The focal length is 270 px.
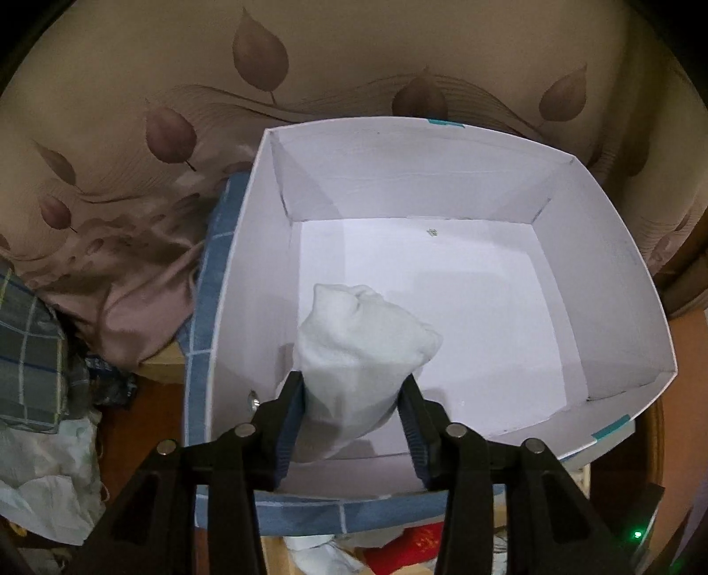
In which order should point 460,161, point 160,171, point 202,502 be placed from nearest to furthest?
point 202,502
point 460,161
point 160,171

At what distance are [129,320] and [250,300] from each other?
0.489 meters

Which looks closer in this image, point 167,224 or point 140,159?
point 140,159

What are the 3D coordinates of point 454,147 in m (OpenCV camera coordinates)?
(0.091, -0.136, 0.196)

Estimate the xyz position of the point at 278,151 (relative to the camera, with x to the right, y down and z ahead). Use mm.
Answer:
(-58, -124, 193)

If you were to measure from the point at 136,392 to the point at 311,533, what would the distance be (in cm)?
80.0

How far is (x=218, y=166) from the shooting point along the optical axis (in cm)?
30.7

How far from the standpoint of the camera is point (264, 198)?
0.172m

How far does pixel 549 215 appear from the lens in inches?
9.66

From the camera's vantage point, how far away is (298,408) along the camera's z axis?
0.100 metres

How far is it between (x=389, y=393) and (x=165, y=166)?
0.363 metres

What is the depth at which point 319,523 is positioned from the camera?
0.481ft

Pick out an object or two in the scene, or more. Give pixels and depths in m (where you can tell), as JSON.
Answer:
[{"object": "bunched white garment", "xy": [359, 341], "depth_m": 0.104}, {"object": "plaid cloth", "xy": [27, 350]}, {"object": "open white cardboard box", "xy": [248, 283], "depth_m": 0.143}]

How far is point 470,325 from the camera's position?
22.6cm

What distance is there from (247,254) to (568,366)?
297 millimetres

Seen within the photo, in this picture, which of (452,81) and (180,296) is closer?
(452,81)

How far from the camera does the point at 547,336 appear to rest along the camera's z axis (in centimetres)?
21.8

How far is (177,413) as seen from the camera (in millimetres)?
611
